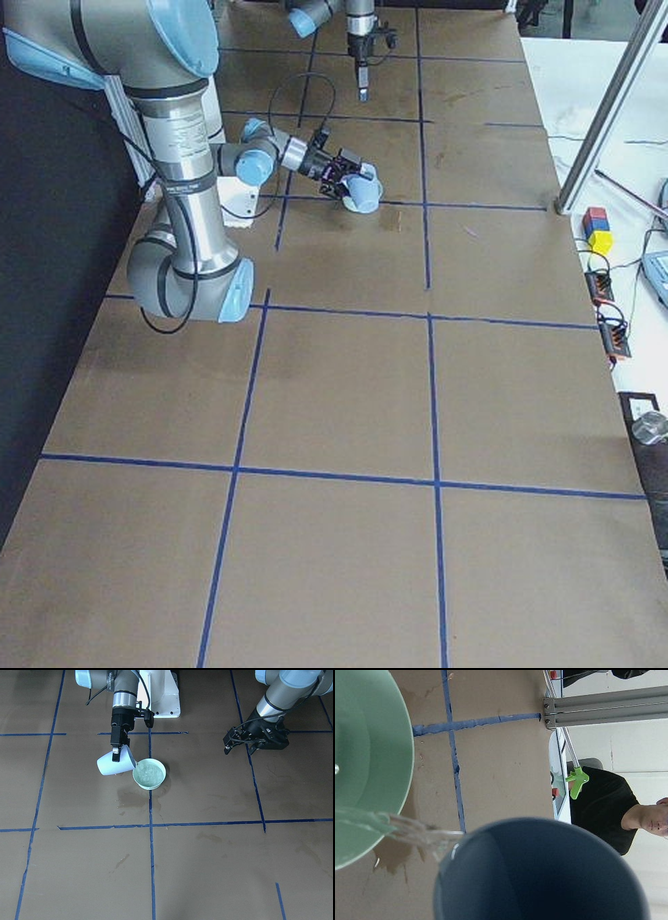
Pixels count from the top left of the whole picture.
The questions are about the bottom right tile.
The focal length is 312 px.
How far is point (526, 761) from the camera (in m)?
0.55
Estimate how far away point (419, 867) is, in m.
0.27
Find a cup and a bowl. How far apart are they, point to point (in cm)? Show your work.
Cup: pixel (541, 877), depth ≈ 17.6 cm
Bowl: pixel (400, 734), depth ≈ 20.0 cm
Offset across the image ≈ 12.0 cm
Depth offset = 20.0 - 17.6 = 2.4 cm
Total distance = sqrt(offset across the image^2 + depth offset^2) = sqrt(12.0^2 + 2.4^2) = 12.2 cm
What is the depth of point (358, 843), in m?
0.17
